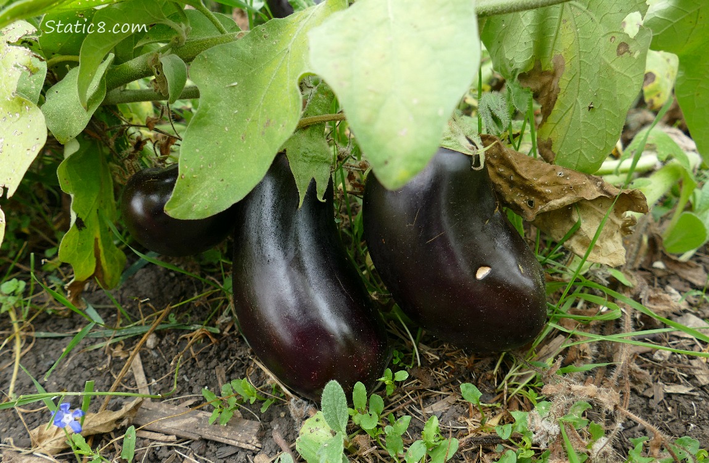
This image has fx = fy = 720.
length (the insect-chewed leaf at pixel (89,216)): 93 millimeters
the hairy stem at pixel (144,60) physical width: 12 millimeters
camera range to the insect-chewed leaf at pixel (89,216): 447 millimeters
